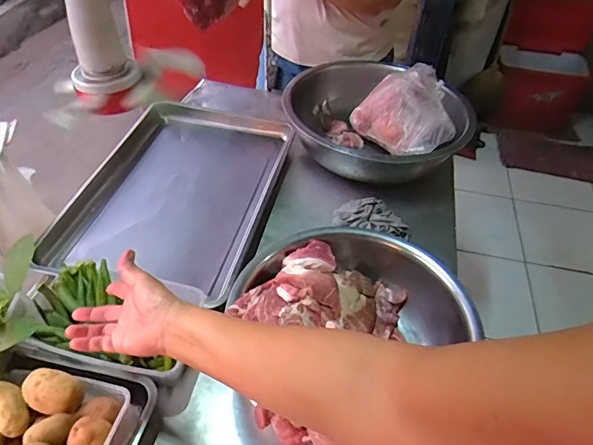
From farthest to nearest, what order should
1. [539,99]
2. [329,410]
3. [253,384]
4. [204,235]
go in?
[539,99] → [204,235] → [253,384] → [329,410]

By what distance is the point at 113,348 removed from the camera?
52.8 centimetres

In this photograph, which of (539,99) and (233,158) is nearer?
(233,158)

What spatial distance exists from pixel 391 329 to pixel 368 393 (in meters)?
0.449

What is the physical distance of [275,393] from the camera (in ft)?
1.347

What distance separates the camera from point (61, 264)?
2.884 ft

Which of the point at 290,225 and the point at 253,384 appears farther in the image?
the point at 290,225

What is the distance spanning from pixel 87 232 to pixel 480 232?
1.489 meters

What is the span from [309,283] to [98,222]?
1.678ft

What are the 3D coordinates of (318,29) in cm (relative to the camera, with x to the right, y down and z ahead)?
(6.2, -52.9, 126.5)

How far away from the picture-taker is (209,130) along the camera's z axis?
1191mm

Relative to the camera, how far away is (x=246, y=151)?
3.693ft

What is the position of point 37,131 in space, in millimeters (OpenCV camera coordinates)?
(-1097, -386, 1952)

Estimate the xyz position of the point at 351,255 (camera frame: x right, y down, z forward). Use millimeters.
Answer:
(103, 63, 864)

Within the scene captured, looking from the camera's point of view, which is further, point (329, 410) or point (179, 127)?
point (179, 127)

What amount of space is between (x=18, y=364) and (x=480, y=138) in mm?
2128

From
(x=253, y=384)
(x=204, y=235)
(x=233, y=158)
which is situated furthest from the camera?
(x=233, y=158)

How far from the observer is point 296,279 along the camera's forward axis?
0.692 m

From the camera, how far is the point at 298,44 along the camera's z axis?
1.347 m

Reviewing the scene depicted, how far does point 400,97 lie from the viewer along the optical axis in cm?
106.5

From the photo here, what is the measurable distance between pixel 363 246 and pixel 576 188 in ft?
5.711

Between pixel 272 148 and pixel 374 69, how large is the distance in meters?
0.369

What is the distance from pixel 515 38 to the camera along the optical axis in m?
2.306
